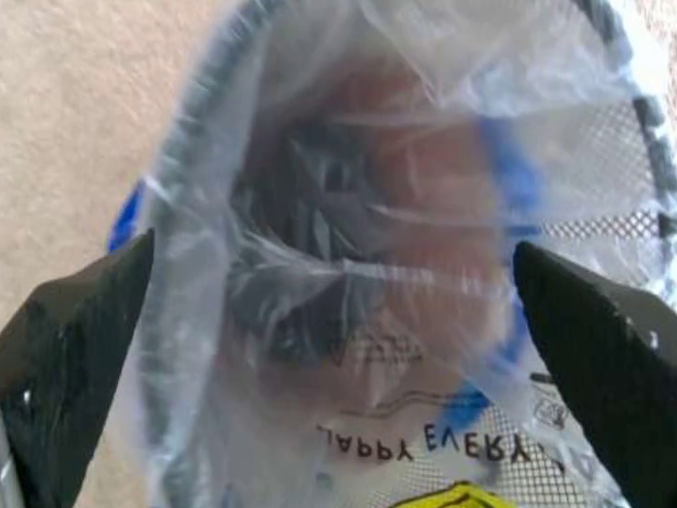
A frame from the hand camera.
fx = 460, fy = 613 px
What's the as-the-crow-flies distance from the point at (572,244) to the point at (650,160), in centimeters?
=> In the real scene, the point at (572,244) and the point at (650,160) are separated by 4.9 centimeters, point to point.
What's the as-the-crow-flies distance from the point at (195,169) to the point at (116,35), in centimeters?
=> In the real scene, the point at (195,169) and the point at (116,35) are separated by 25.7 centimeters, point to point.
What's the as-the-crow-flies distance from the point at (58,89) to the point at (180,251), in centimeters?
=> In the real scene, the point at (58,89) and the point at (180,251) are separated by 26.5 centimeters, point to point.
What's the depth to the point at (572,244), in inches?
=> The distance from the camera to the point at (572,244) is 9.7 inches.
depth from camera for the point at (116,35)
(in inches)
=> The estimated depth of the point at (116,35) from the camera is 14.3 inches.
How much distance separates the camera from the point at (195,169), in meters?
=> The camera is separated from the point at (195,169) by 0.171 meters.
